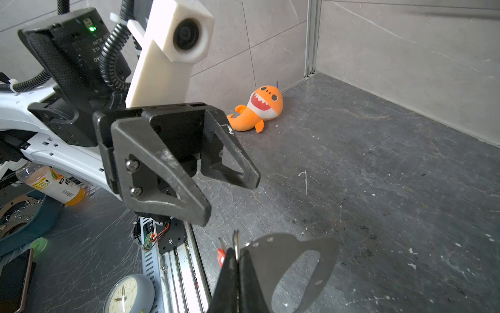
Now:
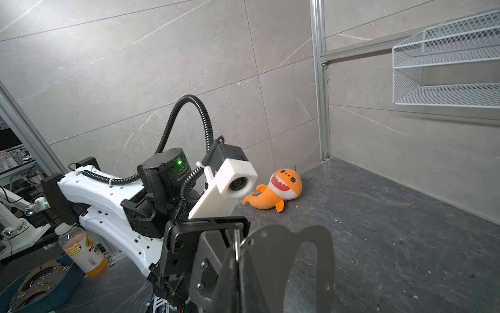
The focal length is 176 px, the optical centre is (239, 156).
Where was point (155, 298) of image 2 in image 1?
[141, 217]
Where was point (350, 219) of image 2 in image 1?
[327, 135]
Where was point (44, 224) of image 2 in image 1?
[1, 162]
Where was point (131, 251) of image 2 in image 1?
[98, 179]
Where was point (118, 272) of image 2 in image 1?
[99, 200]
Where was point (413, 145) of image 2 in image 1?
[406, 51]
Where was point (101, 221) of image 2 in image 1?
[51, 153]
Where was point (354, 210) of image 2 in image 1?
[332, 126]
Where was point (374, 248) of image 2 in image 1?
[345, 159]
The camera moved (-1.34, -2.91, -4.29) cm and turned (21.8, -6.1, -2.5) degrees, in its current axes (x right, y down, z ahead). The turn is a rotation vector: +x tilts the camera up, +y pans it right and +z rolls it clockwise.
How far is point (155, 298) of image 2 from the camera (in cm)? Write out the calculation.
Match in image 1: (141, 217)
Lens distortion: small, but non-square pixels can throw off triangulation
Estimated depth ~ 48.4 cm
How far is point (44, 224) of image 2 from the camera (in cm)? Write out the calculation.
Match in image 1: (1, 162)
Lens distortion: small
With the camera's turn undone = (1, 162) rotated by (-21.8, 6.1, 2.5) degrees = (32, 218)
Shift in x = 32 - 44 = -12 px
Pixels from centre = 32 - 239 = -207 px
Depth = (focal length * move right - pixels from centre * move ahead) / shift = (176 * (-1.34) - (-207) * (-4.29)) / (-12) = (-235.84 - 888.03) / (-12) = -1123.87 / (-12) = 93.7 cm
